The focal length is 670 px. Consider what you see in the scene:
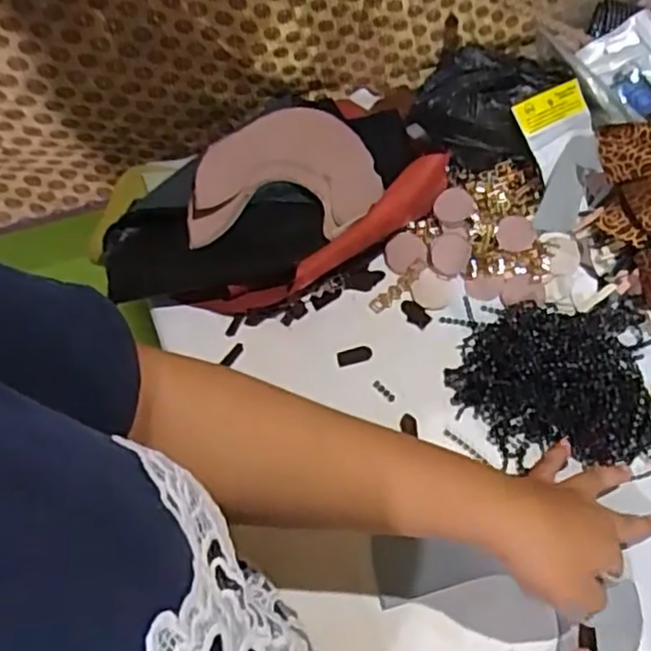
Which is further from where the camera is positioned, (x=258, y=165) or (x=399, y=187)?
(x=258, y=165)

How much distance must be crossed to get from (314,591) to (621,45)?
0.544 metres

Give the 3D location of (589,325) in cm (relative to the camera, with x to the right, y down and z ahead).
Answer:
(20.8, -0.1, 50.7)

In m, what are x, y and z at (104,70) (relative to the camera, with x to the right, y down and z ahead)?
(-0.201, -0.237, 0.616)

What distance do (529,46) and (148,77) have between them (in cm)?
42.4

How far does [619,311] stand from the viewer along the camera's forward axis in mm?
528

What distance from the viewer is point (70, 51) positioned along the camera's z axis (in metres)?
0.593

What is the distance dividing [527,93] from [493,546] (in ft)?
1.310

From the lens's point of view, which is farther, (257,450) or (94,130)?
(94,130)

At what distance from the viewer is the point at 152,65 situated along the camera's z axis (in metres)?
0.622

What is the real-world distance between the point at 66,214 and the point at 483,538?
61.0 centimetres

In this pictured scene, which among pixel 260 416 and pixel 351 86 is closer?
pixel 260 416

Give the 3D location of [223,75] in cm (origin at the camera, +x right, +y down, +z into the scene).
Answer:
(-9.9, -24.8, 64.6)

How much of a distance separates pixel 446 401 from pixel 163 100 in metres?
0.407

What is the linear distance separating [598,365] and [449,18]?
40.6cm

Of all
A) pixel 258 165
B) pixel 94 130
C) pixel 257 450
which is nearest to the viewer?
pixel 257 450

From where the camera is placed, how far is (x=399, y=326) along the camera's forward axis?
553 mm

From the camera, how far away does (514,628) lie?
43.4cm

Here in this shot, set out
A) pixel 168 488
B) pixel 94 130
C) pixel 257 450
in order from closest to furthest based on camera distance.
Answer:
pixel 168 488 < pixel 257 450 < pixel 94 130

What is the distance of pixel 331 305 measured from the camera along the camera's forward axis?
1.868 ft

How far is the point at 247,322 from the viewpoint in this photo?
1.872ft

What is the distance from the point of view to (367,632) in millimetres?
445

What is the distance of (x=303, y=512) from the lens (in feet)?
1.195
